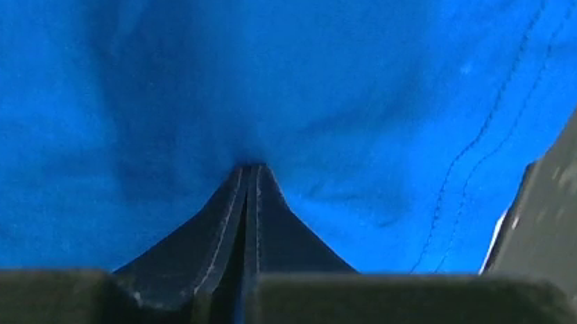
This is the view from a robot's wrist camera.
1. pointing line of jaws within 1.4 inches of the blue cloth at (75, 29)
No.
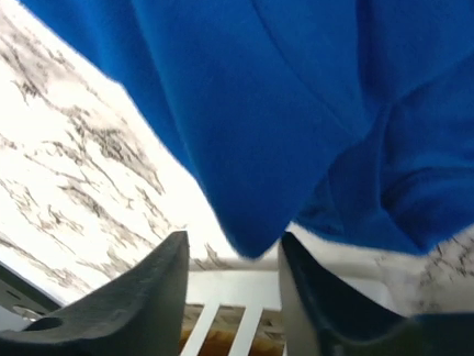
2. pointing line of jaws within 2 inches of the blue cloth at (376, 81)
No.
